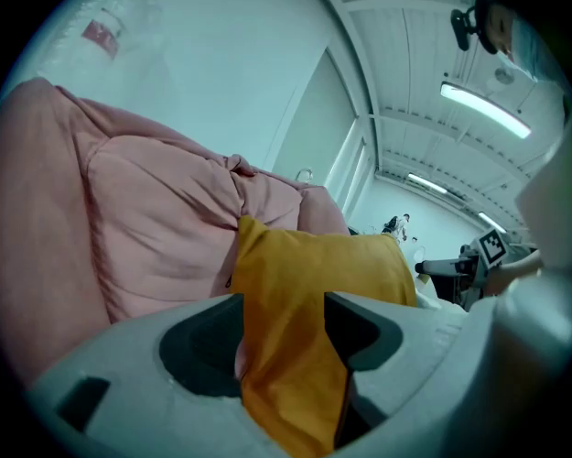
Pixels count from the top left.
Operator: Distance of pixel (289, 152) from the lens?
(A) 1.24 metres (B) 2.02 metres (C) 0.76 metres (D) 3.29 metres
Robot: (A)
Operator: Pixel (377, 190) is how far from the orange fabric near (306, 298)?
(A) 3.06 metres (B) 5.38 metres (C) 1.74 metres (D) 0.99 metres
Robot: (B)
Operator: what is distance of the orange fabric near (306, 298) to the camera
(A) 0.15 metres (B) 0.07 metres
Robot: (A)
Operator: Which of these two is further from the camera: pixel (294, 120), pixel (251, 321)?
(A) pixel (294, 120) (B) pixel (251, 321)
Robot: (A)
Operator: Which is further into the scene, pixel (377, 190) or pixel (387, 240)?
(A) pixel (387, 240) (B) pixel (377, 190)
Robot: (B)
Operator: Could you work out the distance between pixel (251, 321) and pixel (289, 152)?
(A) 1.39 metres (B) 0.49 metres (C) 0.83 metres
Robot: (A)
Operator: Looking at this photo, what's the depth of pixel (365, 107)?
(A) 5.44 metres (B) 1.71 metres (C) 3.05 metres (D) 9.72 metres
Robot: (B)
